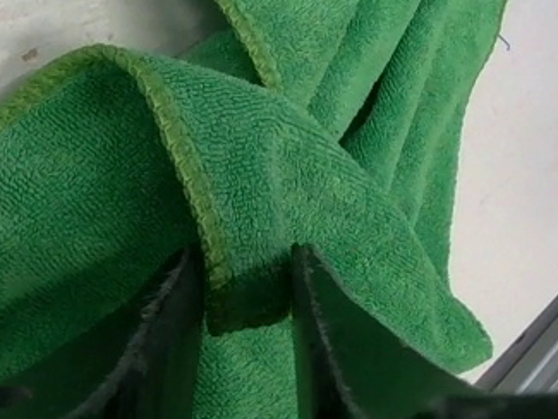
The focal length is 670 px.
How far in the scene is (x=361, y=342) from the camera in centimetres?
9.3

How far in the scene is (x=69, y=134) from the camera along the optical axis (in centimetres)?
14.6

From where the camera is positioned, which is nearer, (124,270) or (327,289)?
(327,289)

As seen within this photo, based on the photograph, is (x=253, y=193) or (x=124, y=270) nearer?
(x=253, y=193)

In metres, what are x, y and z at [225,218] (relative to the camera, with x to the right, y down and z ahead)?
(-0.010, 0.002, 0.133)

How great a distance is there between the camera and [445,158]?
0.23 meters

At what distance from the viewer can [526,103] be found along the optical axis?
276 millimetres

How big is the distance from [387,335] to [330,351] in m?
0.01

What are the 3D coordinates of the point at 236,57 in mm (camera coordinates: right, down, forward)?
(-10, -36, 157)

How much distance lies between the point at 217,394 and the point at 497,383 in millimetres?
176

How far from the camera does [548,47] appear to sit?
0.919 feet

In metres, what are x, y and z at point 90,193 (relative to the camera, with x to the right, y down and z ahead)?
(-0.042, -0.004, 0.151)

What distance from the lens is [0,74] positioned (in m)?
0.14

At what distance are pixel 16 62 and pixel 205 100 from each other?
0.148 feet

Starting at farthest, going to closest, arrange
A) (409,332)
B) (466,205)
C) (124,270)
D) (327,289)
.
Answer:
(466,205), (409,332), (124,270), (327,289)

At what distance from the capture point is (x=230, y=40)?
15.9 centimetres

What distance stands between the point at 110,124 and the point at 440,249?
127mm

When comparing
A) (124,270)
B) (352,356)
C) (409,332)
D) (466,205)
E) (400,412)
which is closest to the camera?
(400,412)

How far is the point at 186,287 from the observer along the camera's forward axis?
12.2cm

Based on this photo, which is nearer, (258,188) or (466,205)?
(258,188)

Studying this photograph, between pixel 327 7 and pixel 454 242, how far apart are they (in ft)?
0.44

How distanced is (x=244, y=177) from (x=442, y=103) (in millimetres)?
102

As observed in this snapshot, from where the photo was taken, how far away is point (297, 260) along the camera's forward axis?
13.6cm
